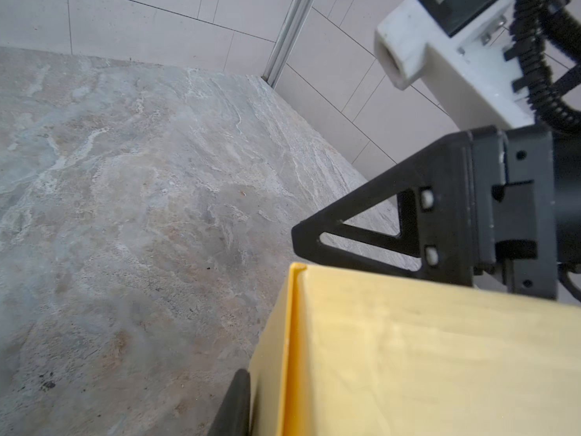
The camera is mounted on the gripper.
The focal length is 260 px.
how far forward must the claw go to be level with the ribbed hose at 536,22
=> 86 mm or so.
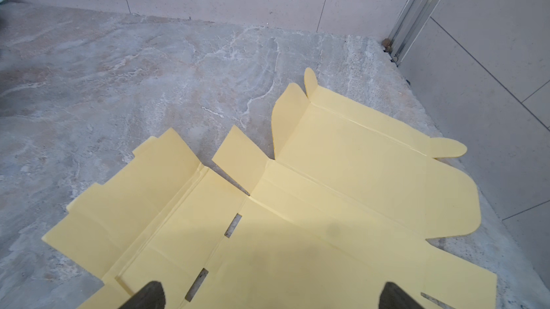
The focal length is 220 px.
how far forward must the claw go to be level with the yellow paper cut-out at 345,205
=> 97 mm or so.
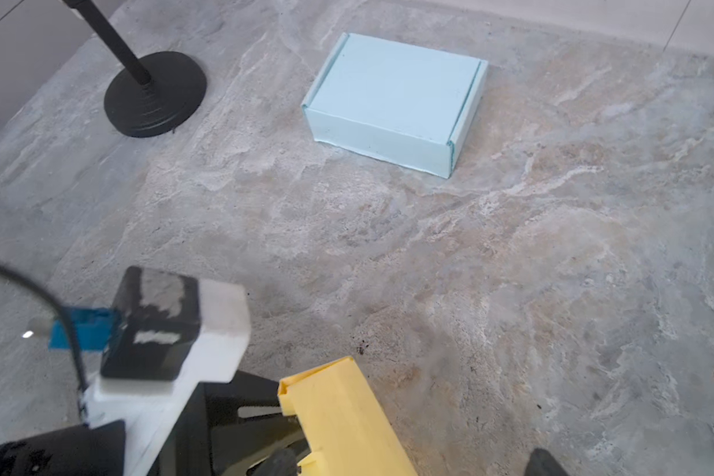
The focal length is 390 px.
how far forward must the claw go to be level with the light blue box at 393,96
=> 328 mm or so.
